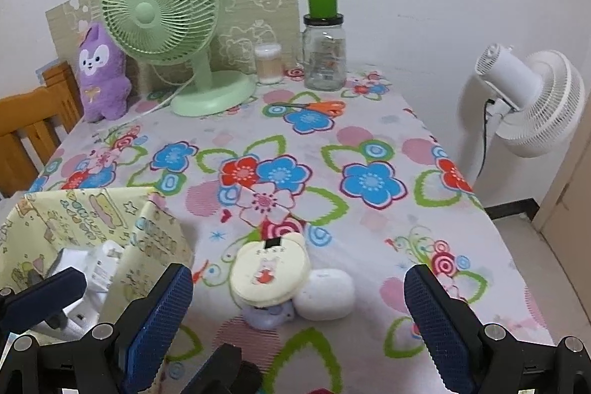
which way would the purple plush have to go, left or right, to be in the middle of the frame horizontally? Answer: right
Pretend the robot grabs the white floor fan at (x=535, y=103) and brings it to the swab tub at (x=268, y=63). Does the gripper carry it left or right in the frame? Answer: left
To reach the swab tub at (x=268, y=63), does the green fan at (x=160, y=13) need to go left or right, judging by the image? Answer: right
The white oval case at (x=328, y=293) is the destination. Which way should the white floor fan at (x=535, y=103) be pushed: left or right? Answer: left
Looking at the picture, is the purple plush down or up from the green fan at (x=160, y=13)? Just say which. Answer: down
